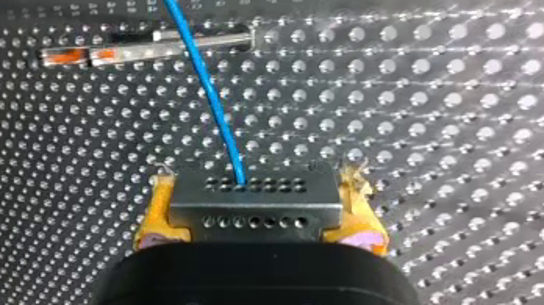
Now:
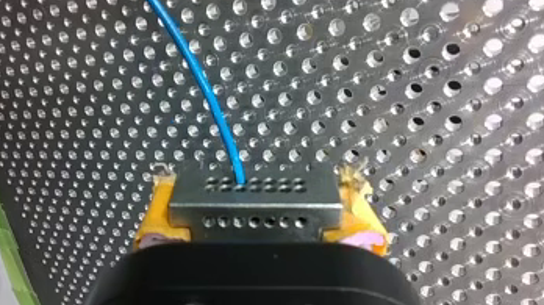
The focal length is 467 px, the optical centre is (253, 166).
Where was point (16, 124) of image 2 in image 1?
[27, 284]
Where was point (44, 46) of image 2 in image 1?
[66, 244]
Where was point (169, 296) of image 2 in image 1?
on the gripper
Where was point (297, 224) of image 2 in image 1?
moved
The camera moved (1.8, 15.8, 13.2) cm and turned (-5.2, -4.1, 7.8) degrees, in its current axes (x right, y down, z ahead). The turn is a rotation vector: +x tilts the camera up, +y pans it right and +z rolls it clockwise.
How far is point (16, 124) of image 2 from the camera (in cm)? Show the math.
Same point in image 1: (27, 284)
Lens distortion: small
With the camera's turn undone = (27, 284) rotated by (5.2, 4.1, -7.8) degrees = (85, 263)
Parallax in y = 263 - 124 = 139 px
Pixels from centre = 263 - 166 = 97 px
Depth = (focal length * move down - pixels from centre * move ahead) / parallax = (467 * 15.8 - 97 * 13.2) / 139 = (7378.6 - 1280.4) / 139 = 6098.2 / 139 = 43.9 cm
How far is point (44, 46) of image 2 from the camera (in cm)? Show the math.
Same point in image 1: (66, 244)
Lens distortion: small
With the camera's turn undone = (66, 244) rotated by (5.2, 4.1, -7.8) degrees = (115, 221)
Parallax in y = 221 - 46 = 175 px
Pixels from centre = 221 - 166 = 55 px
Depth = (focal length * move down - pixels from centre * move ahead) / parallax = (467 * 15.8 - 55 * 13.2) / 175 = (7378.6 - 726) / 175 = 6652.6 / 175 = 38.0 cm
